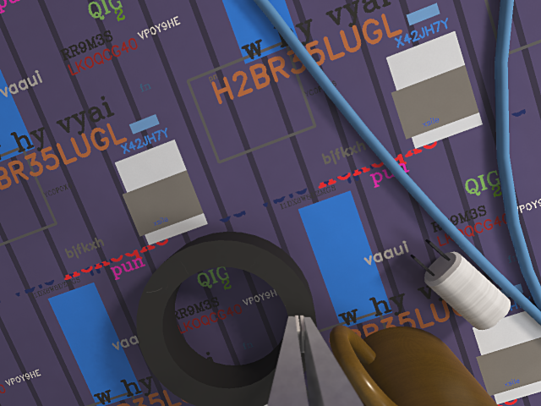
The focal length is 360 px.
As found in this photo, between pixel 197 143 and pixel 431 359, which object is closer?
pixel 431 359

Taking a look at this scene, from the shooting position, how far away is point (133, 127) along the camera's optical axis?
221 millimetres

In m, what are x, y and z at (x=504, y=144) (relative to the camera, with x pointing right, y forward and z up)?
(0.136, 0.207, 0.034)

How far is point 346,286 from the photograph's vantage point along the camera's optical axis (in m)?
0.228

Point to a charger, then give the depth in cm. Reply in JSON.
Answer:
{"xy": [466, 289], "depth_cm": 20.3}

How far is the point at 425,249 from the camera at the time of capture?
223 millimetres

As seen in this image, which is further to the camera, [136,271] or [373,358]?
[136,271]

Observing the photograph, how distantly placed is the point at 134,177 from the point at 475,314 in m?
0.221

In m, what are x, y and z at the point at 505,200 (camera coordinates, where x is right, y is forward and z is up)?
(0.141, 0.213, 0.001)

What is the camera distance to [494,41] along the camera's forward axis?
0.206m

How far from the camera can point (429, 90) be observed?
0.211 m

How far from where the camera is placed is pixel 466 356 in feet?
0.758

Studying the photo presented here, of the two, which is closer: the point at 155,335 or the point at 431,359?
the point at 431,359

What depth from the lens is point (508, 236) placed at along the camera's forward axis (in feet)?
0.722

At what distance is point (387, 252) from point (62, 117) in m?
0.221

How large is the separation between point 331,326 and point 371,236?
0.065 m

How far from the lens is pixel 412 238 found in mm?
223

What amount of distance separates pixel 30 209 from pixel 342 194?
20.1 cm
